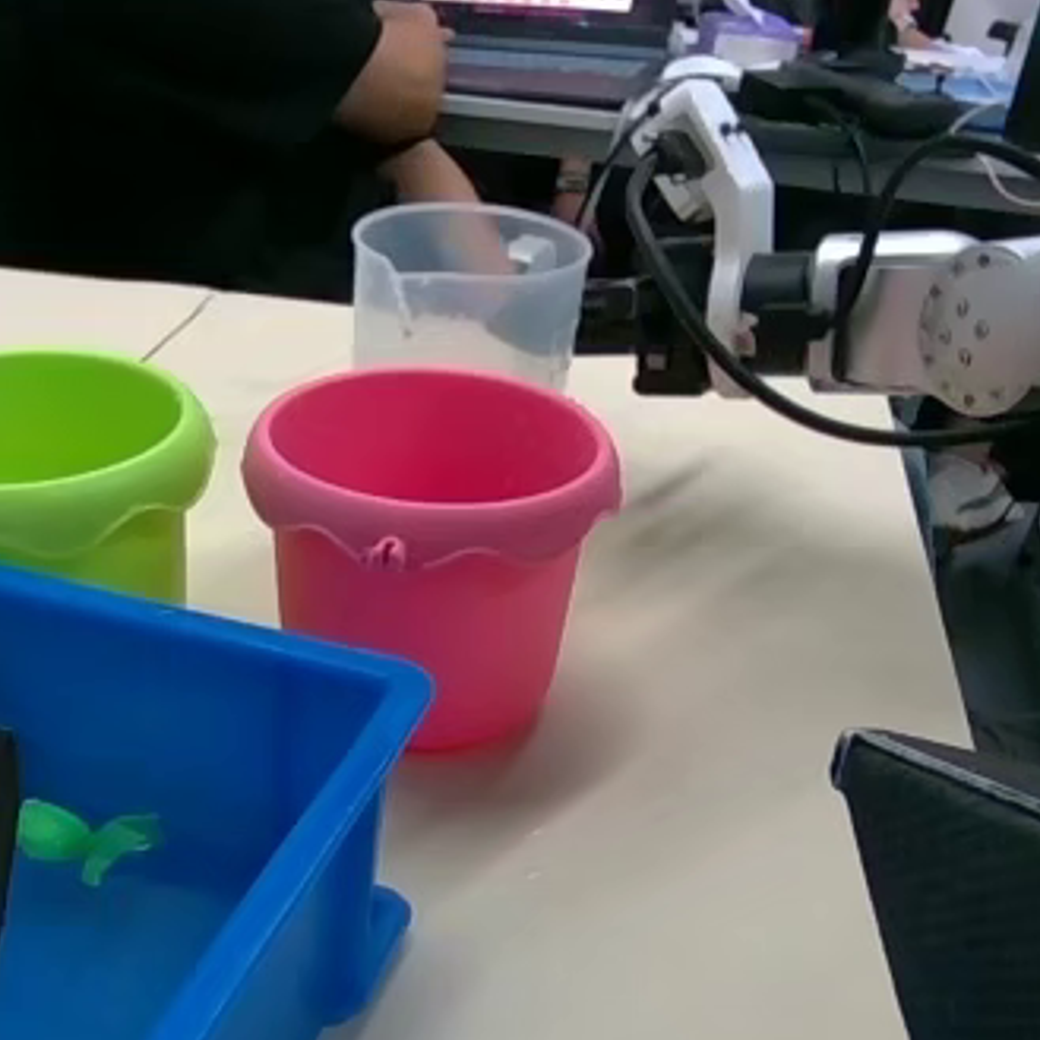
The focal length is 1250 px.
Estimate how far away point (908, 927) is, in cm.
9.1
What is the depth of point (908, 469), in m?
0.57
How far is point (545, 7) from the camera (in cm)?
136.2
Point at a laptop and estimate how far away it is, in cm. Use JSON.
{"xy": [564, 20], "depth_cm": 136.2}
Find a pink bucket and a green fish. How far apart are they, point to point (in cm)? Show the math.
Pink bucket: at (437, 554), depth ≈ 33.9 cm
Green fish: at (58, 832), depth ≈ 35.0 cm
Gap across the image ≈ 13.1 cm
Depth gap = 35.0 - 33.9 = 1.1 cm
Distance = sqrt(gap across the image^2 + depth gap^2) = sqrt(13.1^2 + 1.1^2) = 13.1 cm
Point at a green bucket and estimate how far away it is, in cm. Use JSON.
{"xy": [30, 428], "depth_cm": 42.8}
